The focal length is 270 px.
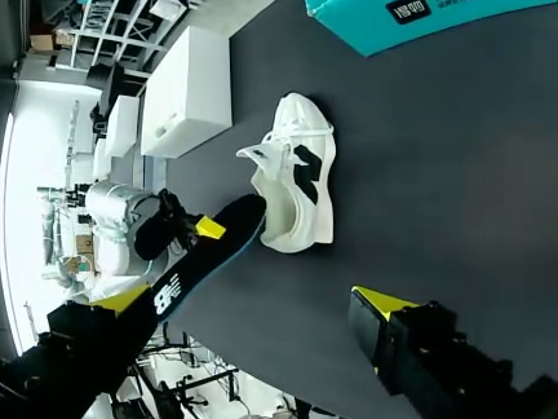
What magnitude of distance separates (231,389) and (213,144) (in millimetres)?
2148

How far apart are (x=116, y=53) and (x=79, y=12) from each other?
1.306 meters

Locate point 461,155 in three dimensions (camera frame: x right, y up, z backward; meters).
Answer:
(0.256, 0.069, -0.310)

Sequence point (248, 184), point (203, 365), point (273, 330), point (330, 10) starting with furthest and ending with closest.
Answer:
1. point (203, 365)
2. point (248, 184)
3. point (273, 330)
4. point (330, 10)

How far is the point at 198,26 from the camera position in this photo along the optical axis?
8.476 ft

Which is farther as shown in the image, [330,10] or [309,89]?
[309,89]

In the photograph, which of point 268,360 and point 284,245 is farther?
point 268,360

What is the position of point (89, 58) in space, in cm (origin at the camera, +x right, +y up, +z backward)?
(-346.5, 277.8, -354.1)

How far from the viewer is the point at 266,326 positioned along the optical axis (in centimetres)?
59.5

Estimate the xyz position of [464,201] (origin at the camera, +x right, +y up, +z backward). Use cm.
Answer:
(25.7, 0.7, -31.1)

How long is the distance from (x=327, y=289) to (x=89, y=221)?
4.218 metres

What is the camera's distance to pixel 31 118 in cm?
297.3

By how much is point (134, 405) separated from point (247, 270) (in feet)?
15.111

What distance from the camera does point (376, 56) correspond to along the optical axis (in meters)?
0.391

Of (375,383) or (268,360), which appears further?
(268,360)

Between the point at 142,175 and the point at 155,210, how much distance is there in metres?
1.040

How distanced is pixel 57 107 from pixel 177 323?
4.680 metres

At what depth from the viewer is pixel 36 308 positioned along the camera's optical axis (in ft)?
9.754

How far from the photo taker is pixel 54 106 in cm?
325.8

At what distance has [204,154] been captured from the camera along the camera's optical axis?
79.5 centimetres

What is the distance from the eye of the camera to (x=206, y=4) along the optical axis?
2.496 m

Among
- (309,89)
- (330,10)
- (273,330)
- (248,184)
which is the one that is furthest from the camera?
(248,184)

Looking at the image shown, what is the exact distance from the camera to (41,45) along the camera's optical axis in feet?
8.404
